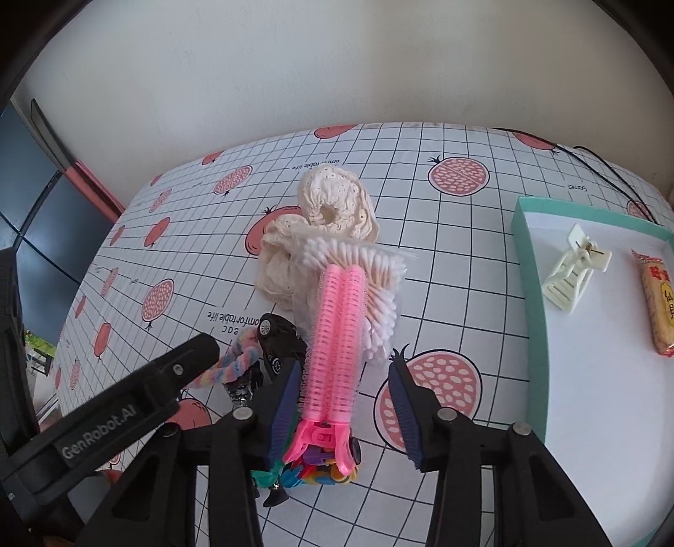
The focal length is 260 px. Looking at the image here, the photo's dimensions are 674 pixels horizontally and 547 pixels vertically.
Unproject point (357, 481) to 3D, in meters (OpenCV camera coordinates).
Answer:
(0.010, 0.114, 0.130)

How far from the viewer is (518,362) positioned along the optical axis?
13.5 centimetres

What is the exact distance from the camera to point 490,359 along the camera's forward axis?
0.142 m

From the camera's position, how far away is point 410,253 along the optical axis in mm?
196

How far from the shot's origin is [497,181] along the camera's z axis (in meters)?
0.206

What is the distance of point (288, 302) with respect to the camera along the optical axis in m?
0.198

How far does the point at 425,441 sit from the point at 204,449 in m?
0.068

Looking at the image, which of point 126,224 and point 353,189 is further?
point 126,224

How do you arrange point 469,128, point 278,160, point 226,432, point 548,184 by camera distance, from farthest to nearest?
point 278,160 → point 469,128 → point 548,184 → point 226,432

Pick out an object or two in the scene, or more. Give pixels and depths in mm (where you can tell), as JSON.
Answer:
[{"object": "white clip", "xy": [575, 269]}, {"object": "cream lace cloth", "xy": [332, 205]}, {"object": "snack pack", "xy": [659, 312]}, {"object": "teal-rimmed box", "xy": [530, 295], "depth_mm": 139}, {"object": "black cable", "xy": [606, 168]}, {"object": "pink hair roller clip", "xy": [337, 336], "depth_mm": 124}]

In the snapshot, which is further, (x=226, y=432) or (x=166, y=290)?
(x=166, y=290)

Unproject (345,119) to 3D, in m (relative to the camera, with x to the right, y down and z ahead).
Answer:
(0.007, -0.314, 0.382)

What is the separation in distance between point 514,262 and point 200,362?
0.218 m

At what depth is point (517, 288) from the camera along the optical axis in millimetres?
157

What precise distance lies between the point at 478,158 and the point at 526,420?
25.7 centimetres

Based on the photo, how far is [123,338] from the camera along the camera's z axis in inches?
10.50

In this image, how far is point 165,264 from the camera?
30.4 centimetres

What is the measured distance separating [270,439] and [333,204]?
17.0 centimetres
